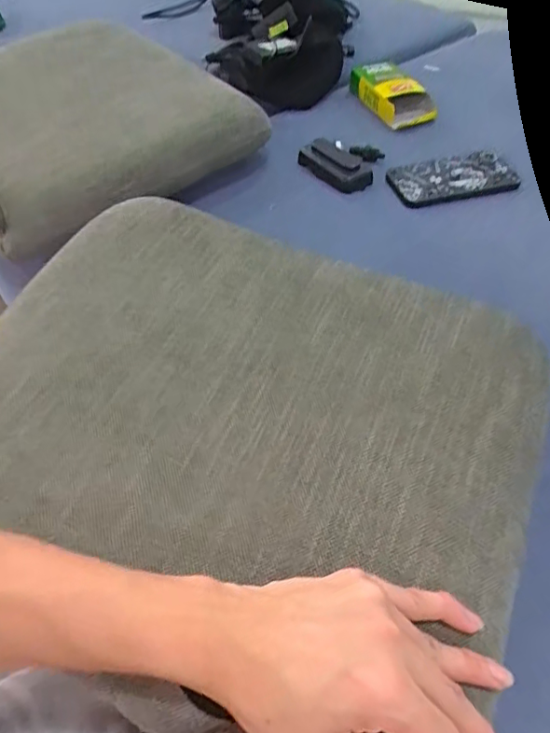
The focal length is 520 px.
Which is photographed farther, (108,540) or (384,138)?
(384,138)

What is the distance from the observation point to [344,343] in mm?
420

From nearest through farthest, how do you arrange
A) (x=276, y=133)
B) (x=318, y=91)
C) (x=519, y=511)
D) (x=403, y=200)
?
1. (x=519, y=511)
2. (x=403, y=200)
3. (x=276, y=133)
4. (x=318, y=91)

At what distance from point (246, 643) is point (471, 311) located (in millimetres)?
310

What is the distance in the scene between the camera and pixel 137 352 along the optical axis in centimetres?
40.5

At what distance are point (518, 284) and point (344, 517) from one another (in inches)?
15.87

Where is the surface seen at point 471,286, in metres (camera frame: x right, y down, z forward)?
(0.226, -0.092, 0.603)

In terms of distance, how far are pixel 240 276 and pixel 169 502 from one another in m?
0.21

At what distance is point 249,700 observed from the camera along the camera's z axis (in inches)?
9.94

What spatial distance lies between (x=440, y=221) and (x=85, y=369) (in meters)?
0.46

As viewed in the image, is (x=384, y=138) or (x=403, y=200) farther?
(x=384, y=138)

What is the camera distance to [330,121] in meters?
0.79

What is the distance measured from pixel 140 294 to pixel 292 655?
29.4cm

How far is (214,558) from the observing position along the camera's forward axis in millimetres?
329

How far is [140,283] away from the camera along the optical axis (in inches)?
17.32

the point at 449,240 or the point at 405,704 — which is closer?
the point at 405,704

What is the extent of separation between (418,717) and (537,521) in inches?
8.06

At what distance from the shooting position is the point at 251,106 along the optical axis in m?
0.64

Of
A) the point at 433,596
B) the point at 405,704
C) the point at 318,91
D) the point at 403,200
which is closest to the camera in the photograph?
the point at 405,704

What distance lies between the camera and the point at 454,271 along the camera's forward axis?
0.61m

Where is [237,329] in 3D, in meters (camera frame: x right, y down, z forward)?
(-0.031, -0.030, 0.425)

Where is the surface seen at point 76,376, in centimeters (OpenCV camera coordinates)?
(-14.8, 0.7, 39.1)

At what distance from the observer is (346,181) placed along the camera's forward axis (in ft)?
2.21
